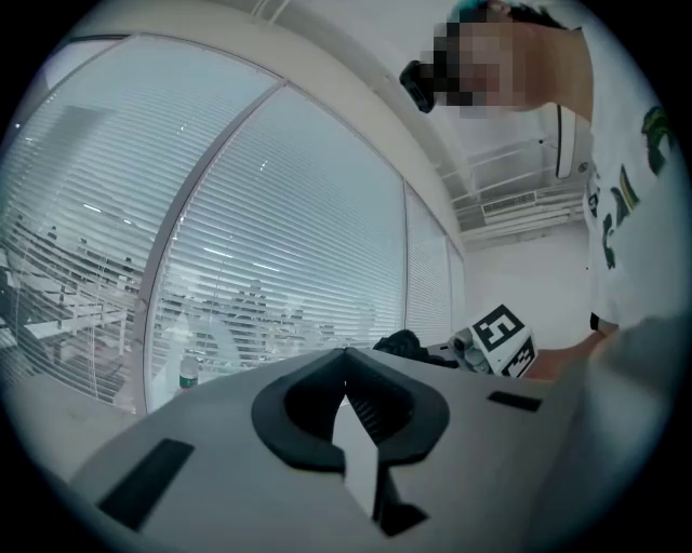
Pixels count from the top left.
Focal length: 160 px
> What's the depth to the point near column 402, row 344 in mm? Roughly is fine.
172
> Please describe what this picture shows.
A fisheye view from a gripper shows its black jaws over a pale surface, with a person whose face is pixelated on the right and large windows on the left.
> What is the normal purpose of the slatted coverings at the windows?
They are normally used to control incoming light and provide privacy.
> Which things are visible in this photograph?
A person in a white patterned top, windows with blinds, a bottle, black gripper jaws and a block with black-and-white markers are visible.
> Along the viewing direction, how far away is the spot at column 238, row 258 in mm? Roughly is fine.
436
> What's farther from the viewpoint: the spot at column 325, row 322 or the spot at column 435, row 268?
spot at column 435, row 268
